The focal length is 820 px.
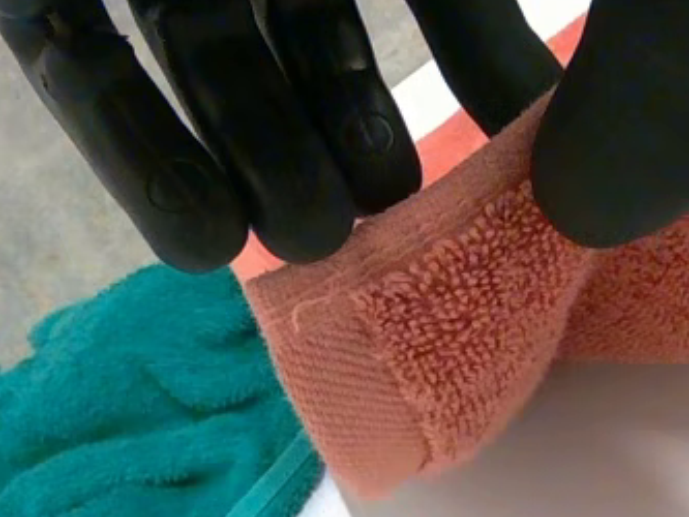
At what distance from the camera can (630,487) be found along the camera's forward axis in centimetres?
19.0

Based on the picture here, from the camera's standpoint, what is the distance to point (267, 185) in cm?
11.8

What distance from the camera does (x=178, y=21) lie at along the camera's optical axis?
0.121 m

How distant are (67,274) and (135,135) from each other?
555 millimetres

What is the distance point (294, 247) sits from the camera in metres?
0.122

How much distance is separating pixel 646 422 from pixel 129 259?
510 millimetres

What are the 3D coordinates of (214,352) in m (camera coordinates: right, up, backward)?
(-0.054, -0.040, -0.344)

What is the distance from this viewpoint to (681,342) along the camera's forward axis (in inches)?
7.81

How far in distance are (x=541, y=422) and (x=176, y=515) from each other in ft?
0.466

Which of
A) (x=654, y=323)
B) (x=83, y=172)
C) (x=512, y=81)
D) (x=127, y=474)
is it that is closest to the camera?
(x=512, y=81)

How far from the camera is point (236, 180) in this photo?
121mm

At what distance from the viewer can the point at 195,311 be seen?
1.171 ft

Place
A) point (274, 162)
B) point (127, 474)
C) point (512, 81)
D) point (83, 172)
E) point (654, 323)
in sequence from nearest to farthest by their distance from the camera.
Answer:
point (274, 162), point (512, 81), point (654, 323), point (127, 474), point (83, 172)

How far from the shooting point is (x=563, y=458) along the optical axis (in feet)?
0.687

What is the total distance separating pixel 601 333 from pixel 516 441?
3.9 cm

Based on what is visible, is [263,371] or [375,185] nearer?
[375,185]

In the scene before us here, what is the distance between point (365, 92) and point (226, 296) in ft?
0.787

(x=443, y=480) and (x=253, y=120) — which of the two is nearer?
(x=253, y=120)

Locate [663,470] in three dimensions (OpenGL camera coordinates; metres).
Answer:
(0.076, -0.051, -0.188)

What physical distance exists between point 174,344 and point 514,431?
0.170 meters

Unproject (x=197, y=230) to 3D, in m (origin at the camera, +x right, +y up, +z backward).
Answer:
(-0.021, 0.004, -0.117)

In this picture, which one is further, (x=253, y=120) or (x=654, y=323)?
(x=654, y=323)

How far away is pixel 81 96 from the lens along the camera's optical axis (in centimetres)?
11.6
